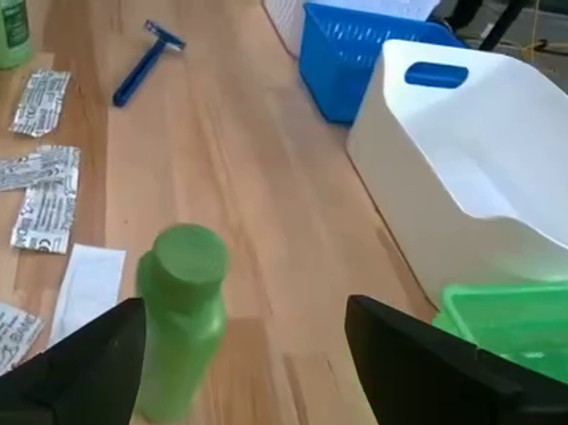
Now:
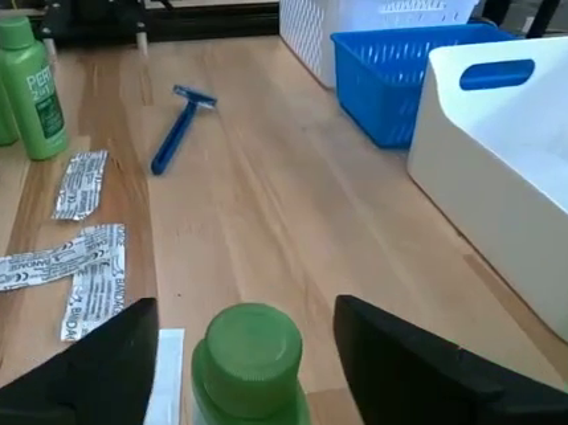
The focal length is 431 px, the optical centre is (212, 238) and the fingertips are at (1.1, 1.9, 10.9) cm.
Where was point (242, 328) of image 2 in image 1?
[184, 242]
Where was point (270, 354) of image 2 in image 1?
[205, 264]
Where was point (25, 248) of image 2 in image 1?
out of view
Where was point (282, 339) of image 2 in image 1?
[215, 256]
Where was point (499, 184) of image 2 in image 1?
[414, 172]
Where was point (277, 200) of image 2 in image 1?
[226, 151]
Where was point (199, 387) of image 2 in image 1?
[142, 285]
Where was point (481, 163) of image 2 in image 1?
[405, 153]
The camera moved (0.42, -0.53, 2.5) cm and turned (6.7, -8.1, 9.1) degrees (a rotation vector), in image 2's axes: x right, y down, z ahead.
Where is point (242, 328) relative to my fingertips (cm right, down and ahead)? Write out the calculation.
Match in image 1: (184, 242)
Lens distortion: small
With the camera's turn undone = (184, 242) rotated by (-6.7, 8.1, -9.1) degrees = (250, 292)
Disparity in y = 292 - 328 = -36 px
Pixels from centre = 292 - 238 = 54 px
Depth = (focal length * move down - pixels from centre * move ahead) / disparity = (431 * (-0.53) - 54 * 2.5) / (-36) = (-228.43 - 135) / (-36) = -363.43 / (-36) = 10.1 cm
Right of the camera = (x - centre x) * depth / focal length = (242 - 212) * 10.1 / 431 = 0.7 cm
Down from the camera = (y - centre y) * depth / focal length = (328 - 238) * 10.1 / 431 = 2.1 cm
Offset = (right, down, depth) - fingertips = (0.7, 2.1, 10.1) - (1.1, 1.9, 10.9) = (-0.4, 0.2, -0.8) cm
Would closing now pinch that exact spot? yes
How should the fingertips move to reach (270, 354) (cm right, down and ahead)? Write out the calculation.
Match in image 1: (205, 264)
Lens distortion: small
With the camera's turn undone = (205, 264) rotated by (-6.7, 8.1, -9.1) degrees = (275, 311)
Disparity in y = 311 - 354 = -43 px
Pixels from centre = 311 - 238 = 73 px
Depth = (focal length * move down - pixels from centre * move ahead) / disparity = (431 * (-0.53) - 73 * 2.5) / (-43) = (-228.43 - 182.5) / (-43) = -410.93 / (-43) = 9.6 cm
Right of the camera = (x - centre x) * depth / focal length = (270 - 212) * 9.6 / 431 = 1.3 cm
Down from the camera = (y - centre y) * depth / focal length = (354 - 238) * 9.6 / 431 = 2.6 cm
Offset = (right, down, depth) - fingertips = (1.3, 2.6, 9.6) - (1.1, 1.9, 10.9) = (0.2, 0.7, -1.3) cm
Would closing now pinch that exact spot? yes
